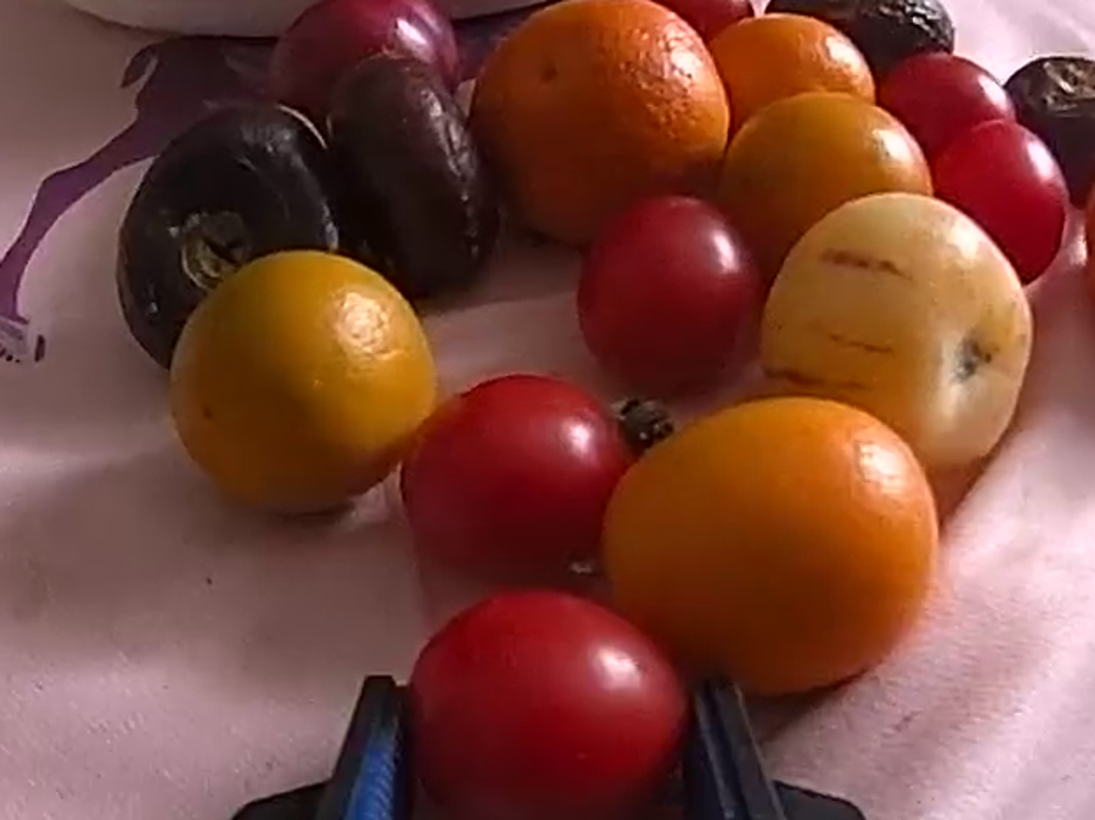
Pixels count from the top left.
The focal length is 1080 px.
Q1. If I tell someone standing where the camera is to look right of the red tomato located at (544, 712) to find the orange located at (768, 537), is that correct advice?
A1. yes

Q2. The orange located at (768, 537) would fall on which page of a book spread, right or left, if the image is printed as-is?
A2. right

